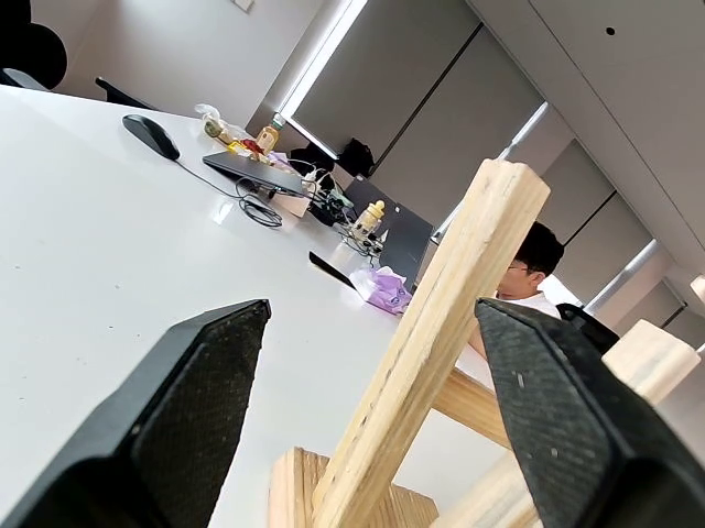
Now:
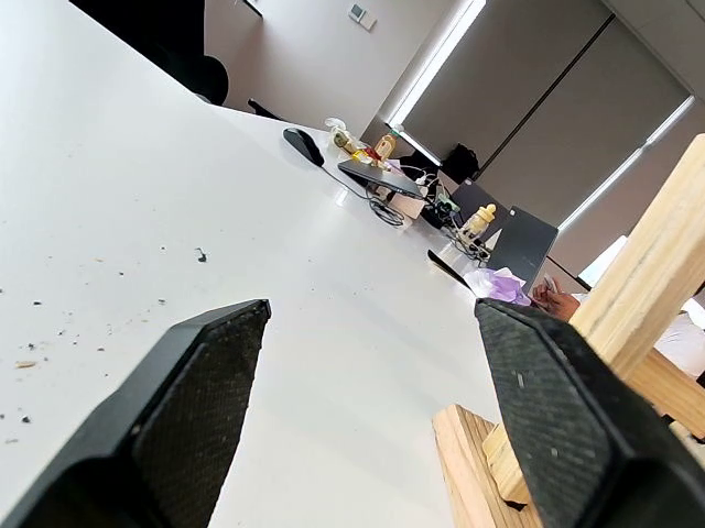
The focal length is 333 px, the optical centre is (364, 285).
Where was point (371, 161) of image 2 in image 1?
[251, 154]
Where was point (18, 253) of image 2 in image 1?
out of view
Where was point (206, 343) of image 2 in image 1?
on the gripper
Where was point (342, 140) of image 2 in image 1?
[214, 129]
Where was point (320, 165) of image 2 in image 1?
[173, 159]
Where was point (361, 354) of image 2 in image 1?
hidden
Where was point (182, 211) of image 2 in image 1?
out of view
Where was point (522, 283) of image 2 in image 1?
[403, 279]
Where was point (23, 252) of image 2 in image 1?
out of view
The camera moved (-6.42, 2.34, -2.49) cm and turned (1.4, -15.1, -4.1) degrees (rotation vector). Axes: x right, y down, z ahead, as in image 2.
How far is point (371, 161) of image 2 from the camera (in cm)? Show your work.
Same point in image 1: (251, 154)
Lens distortion: small
Without the rotation = (251, 154) rotated by (-1.4, 15.1, 4.1) degrees = (352, 165)
Shift in x = 352 − 371 = -19 px
Pixels from centre = 352 − 364 = -12 px
Depth = (focal length × move right − pixels from centre × move ahead) ÷ shift = (333 × (-6.42) − (-12) × (-2.49)) ÷ (-19) = (-2137.86 − 29.88) ÷ (-19) = -2167.74 ÷ (-19) = 114.1 cm
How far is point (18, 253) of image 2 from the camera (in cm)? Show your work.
Same point in image 1: out of view, so can't triangulate
Depth ≈ 14.3 cm
